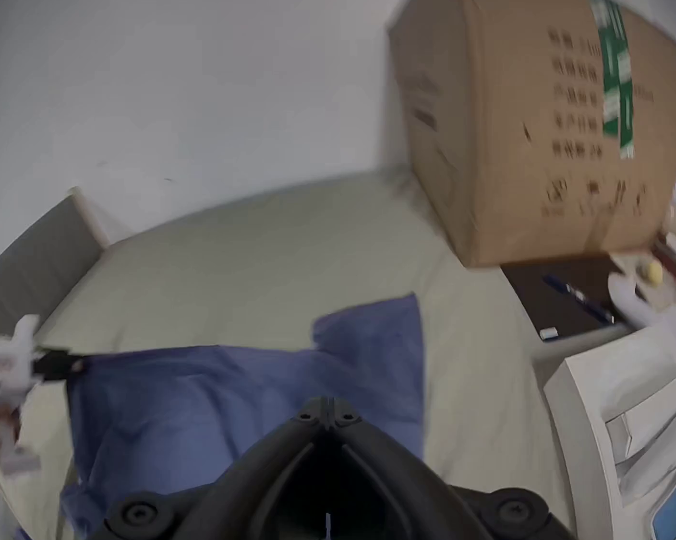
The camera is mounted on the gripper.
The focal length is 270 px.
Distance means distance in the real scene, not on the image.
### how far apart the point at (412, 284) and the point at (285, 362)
22.8 cm

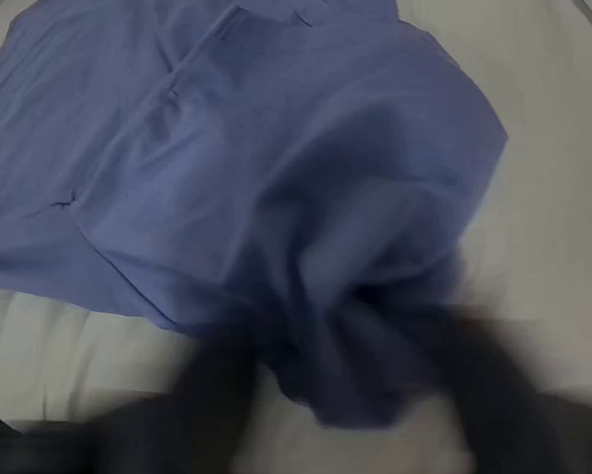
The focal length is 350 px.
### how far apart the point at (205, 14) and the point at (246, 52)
8.1 cm

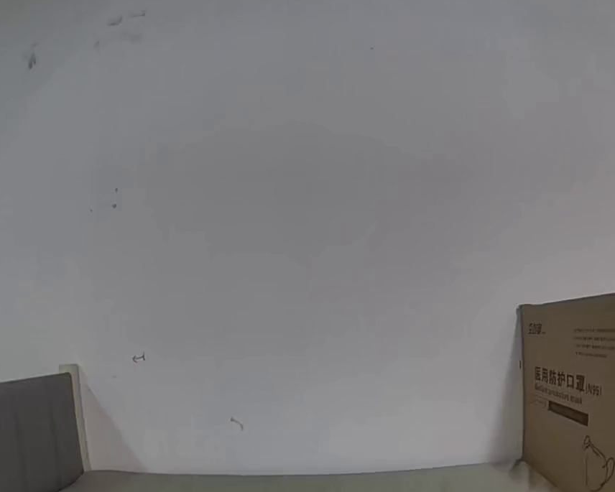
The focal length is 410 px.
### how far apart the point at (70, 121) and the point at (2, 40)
98.6 cm

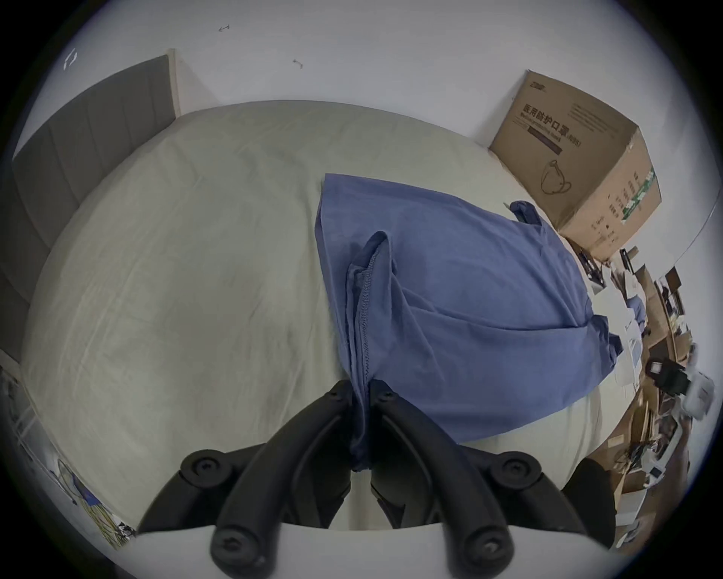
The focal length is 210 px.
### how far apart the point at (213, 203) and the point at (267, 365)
24.2 cm

